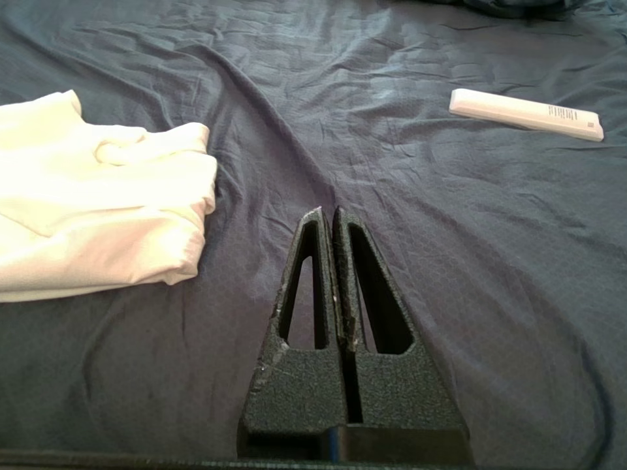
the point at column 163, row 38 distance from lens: 28 in
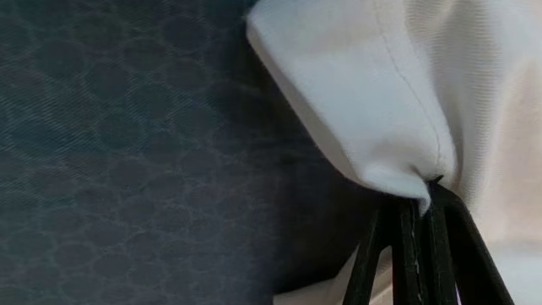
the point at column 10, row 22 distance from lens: 4 in
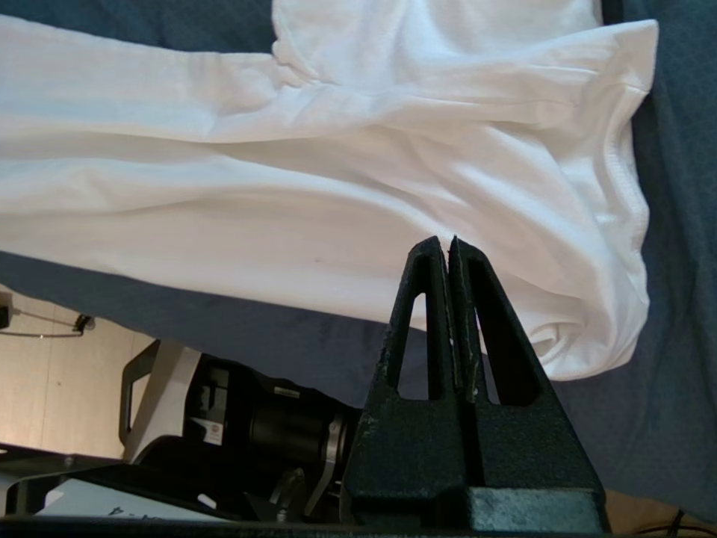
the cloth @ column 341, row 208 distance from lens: 13 in
